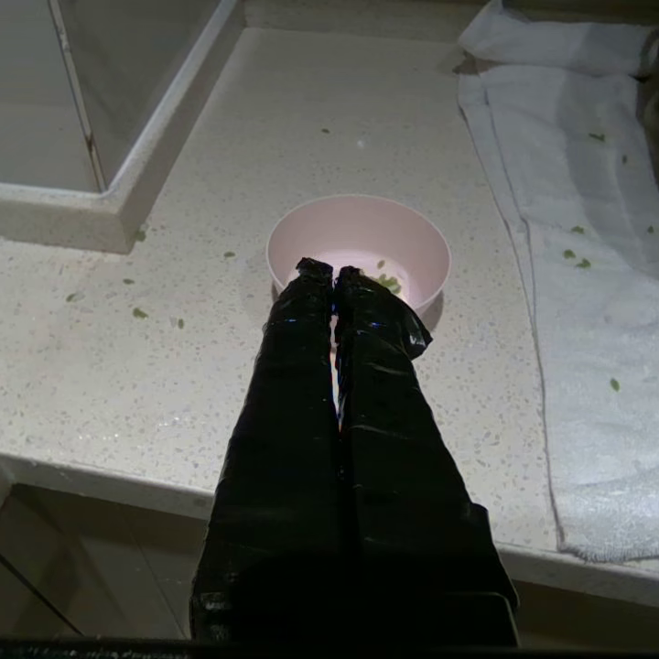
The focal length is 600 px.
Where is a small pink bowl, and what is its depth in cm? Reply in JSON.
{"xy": [348, 230], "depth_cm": 43.5}
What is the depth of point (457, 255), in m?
0.451
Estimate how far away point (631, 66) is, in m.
0.581
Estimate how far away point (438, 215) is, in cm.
48.0
